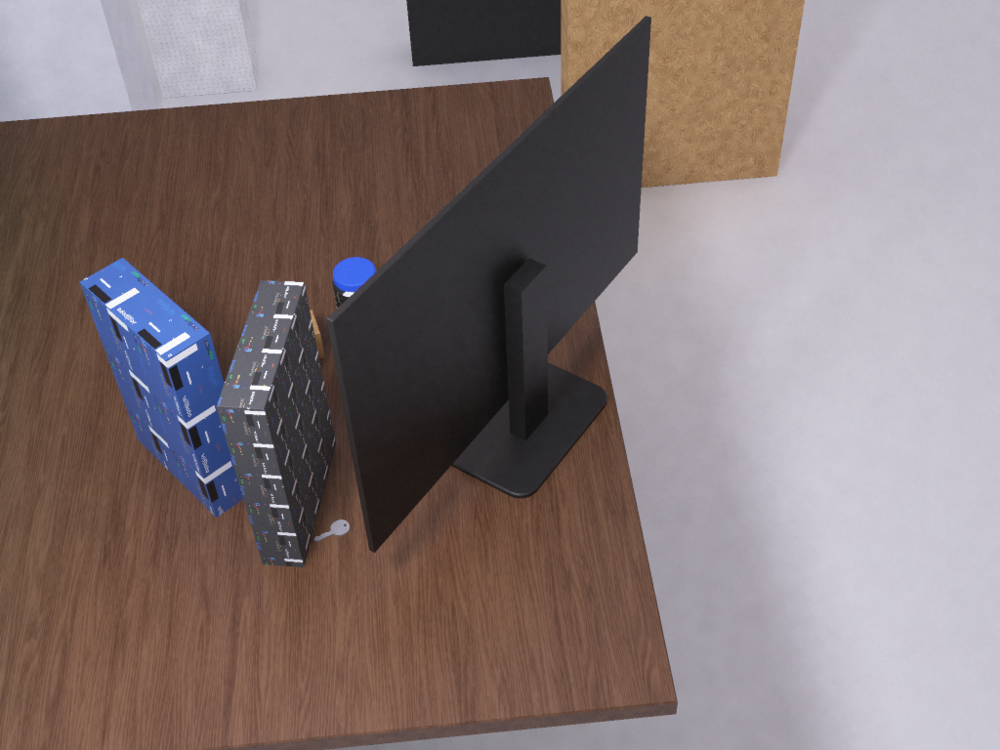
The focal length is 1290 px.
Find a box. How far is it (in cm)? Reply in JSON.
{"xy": [165, 380], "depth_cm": 147.8}
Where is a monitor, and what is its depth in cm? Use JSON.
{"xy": [496, 305], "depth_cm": 152.7}
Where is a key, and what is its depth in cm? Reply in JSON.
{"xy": [335, 530], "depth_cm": 162.5}
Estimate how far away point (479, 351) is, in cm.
153.6
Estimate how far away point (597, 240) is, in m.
1.711
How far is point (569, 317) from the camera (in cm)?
173.7
